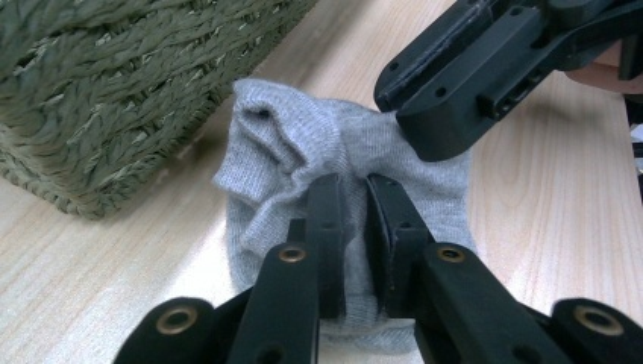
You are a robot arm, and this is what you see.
### Which is the more distant of pixel (435, 340) and pixel (85, 211)?
Pixel (85, 211), I'd say.

### i need the depth for pixel (200, 96)
(Unit: centimetres)
About 11.7 centimeters.

### At what distance from the camera does the basket wall at (114, 97) appear in centimetres?
About 8.0 centimeters from the camera.

### How far does the camera sit from pixel (434, 187) in centimetres?
9.1 centimeters from the camera.

### Determine the distance from the sock at (288, 152) to pixel (79, 170). (Unit: centimetres)
~5.2 centimeters

